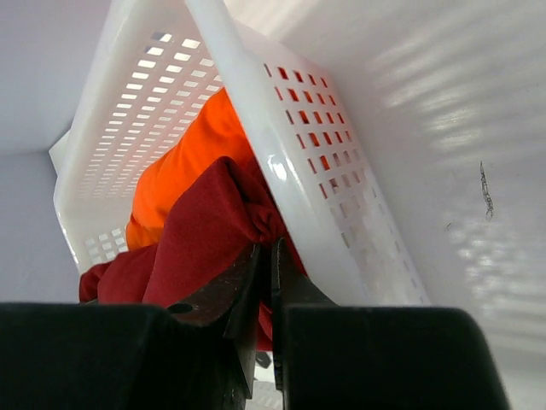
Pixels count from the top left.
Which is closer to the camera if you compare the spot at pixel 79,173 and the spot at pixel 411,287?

the spot at pixel 411,287

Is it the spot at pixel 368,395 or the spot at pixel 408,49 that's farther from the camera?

Farther: the spot at pixel 408,49

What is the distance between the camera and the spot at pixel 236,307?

Close to 7.6 centimetres.

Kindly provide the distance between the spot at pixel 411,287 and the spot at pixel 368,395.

I'd say 16.9 centimetres.

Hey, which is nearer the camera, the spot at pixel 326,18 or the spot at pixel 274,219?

Pretty sure it's the spot at pixel 274,219.

